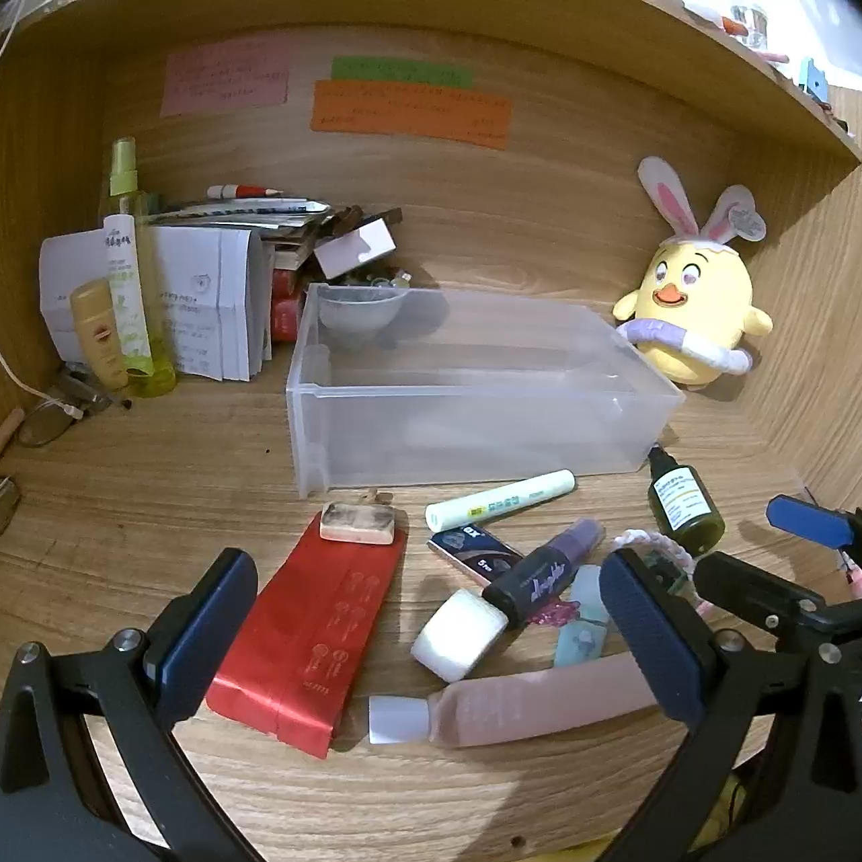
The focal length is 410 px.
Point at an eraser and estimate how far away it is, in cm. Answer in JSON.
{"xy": [358, 523], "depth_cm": 21.6}
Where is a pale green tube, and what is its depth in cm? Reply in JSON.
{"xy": [500, 501], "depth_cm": 23.2}
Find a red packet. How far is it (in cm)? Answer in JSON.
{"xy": [307, 633], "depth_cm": 15.3}
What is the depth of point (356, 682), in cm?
15.7
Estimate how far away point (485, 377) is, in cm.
37.8
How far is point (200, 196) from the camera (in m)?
0.348
